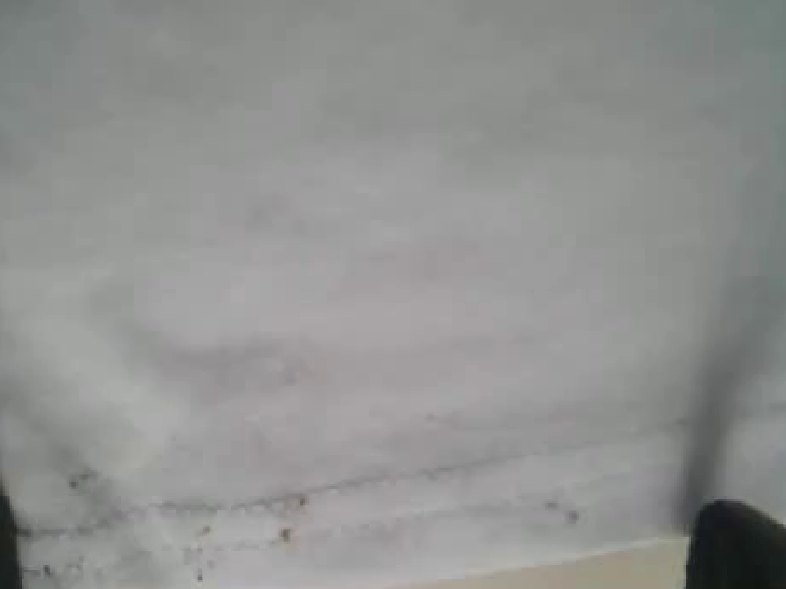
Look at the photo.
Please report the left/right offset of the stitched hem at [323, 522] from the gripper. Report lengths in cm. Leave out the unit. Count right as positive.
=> -0.4
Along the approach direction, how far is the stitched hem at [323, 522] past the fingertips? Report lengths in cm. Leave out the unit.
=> 1.5
